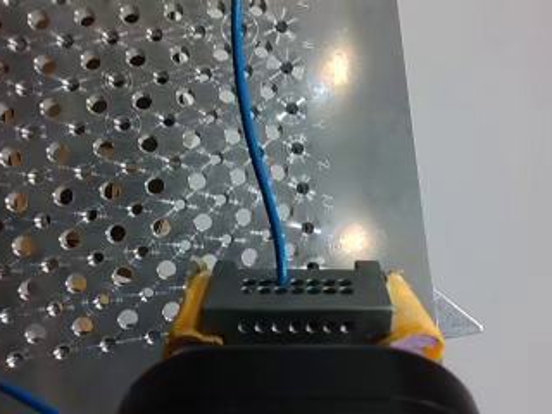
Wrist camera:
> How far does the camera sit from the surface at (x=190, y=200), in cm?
Roughly 25 centimetres.
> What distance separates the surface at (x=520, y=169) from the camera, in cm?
Roughly 29 centimetres.
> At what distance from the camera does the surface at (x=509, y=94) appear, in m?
Roughly 0.29 metres.
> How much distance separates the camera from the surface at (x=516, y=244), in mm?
Roughly 289 millimetres.
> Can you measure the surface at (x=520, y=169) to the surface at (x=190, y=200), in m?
Roughly 0.18 metres.
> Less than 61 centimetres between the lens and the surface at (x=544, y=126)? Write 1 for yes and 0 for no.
1
